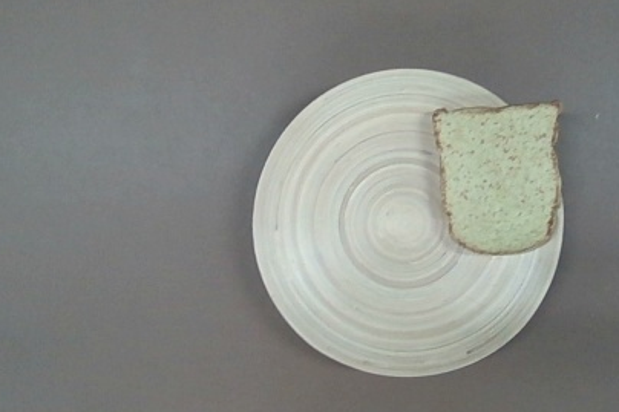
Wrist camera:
Query: width of the bread located at [501, 176]? In millimetres, please.
Result: 109
